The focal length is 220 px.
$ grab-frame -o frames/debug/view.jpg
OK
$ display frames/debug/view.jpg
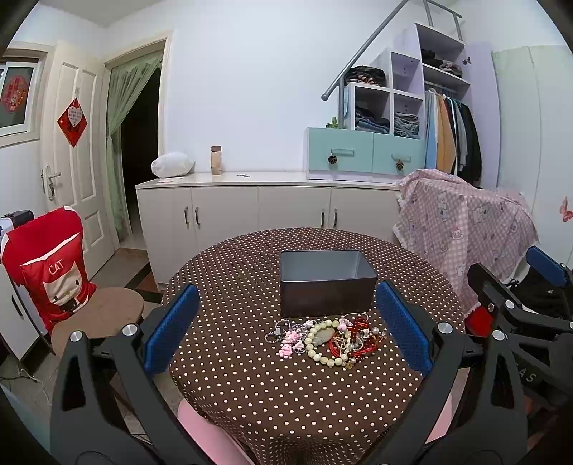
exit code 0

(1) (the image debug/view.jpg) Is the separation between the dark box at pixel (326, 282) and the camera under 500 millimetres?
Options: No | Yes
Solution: Yes
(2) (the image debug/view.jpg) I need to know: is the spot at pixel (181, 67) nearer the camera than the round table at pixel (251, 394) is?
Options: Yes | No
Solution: No
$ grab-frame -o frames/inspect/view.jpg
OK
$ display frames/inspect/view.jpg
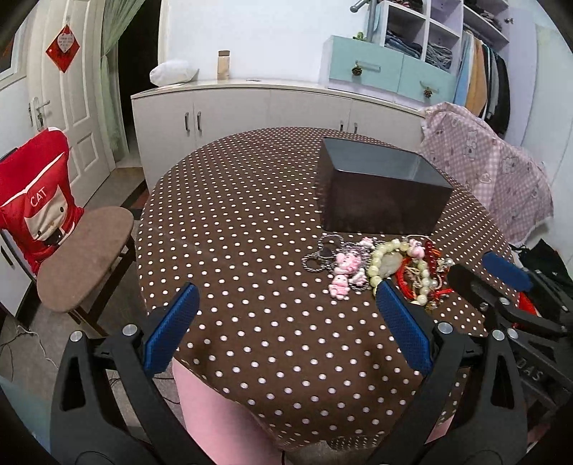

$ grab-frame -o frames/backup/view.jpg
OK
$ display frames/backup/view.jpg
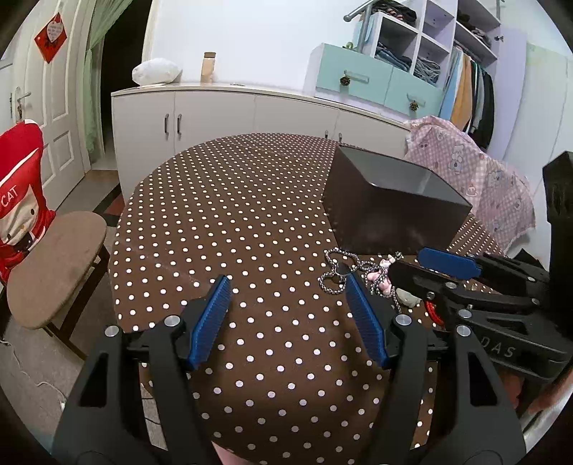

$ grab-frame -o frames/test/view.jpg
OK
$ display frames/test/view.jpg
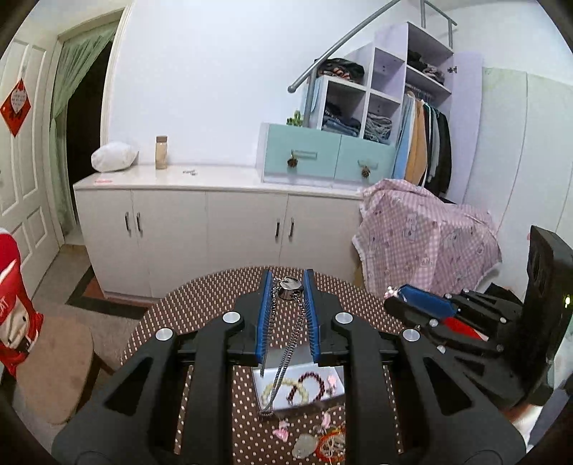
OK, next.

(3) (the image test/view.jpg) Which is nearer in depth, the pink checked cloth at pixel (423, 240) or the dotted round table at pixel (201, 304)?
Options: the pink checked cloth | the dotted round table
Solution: the dotted round table
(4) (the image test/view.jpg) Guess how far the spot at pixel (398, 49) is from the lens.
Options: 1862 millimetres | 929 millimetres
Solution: 929 millimetres
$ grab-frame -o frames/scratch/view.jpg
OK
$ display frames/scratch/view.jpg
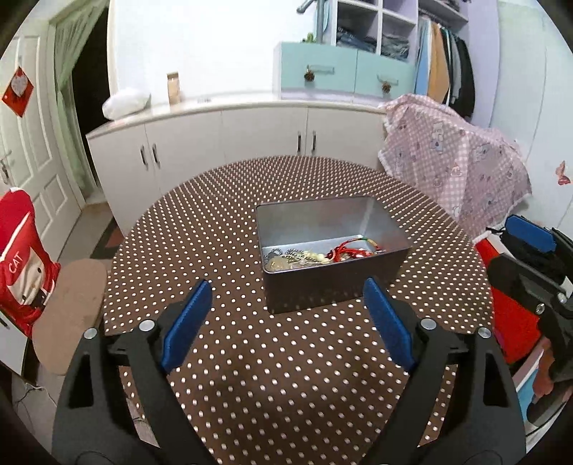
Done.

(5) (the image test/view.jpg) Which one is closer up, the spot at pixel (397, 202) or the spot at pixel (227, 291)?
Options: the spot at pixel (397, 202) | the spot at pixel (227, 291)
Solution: the spot at pixel (227, 291)
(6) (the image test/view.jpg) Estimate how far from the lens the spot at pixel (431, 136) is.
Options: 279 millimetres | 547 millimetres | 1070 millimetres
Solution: 1070 millimetres
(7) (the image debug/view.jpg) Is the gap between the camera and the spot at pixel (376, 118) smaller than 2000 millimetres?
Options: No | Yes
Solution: Yes
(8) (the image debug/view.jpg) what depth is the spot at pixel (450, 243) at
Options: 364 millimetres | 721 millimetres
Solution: 721 millimetres
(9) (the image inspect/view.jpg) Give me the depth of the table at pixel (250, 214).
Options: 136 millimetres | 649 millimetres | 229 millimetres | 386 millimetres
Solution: 229 millimetres
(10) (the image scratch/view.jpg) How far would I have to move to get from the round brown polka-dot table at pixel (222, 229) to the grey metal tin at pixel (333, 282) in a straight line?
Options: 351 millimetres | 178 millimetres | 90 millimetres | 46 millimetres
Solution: 178 millimetres
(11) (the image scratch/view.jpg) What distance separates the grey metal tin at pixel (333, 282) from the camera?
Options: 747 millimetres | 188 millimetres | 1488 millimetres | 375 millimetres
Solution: 188 millimetres
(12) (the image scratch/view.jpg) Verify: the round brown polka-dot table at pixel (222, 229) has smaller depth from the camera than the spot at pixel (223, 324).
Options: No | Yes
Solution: No
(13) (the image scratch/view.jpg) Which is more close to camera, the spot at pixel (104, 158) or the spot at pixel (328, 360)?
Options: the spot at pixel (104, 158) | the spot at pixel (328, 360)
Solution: the spot at pixel (328, 360)
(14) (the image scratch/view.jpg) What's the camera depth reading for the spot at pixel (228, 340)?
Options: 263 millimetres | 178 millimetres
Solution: 178 millimetres
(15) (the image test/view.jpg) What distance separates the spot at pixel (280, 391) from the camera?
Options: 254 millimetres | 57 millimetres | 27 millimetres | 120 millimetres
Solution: 254 millimetres
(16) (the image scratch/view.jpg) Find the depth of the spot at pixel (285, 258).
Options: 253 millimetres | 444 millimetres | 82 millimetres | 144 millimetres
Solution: 253 millimetres
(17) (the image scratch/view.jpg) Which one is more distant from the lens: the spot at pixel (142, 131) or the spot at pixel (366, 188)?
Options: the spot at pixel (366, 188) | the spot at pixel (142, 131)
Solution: the spot at pixel (142, 131)
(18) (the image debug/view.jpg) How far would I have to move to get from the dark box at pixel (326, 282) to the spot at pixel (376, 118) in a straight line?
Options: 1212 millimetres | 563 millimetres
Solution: 1212 millimetres
